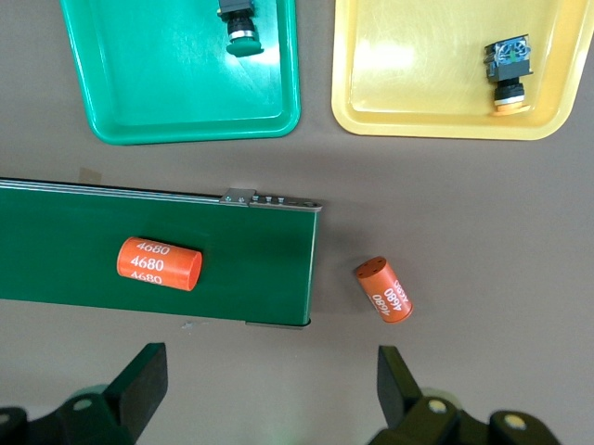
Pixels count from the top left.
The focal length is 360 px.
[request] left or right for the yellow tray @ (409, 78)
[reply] Right.
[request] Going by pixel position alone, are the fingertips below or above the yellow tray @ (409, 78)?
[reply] Below.
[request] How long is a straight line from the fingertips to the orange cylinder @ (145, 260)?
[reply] 29.2 cm.
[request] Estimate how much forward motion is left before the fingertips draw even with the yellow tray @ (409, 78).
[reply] 27.3 cm.
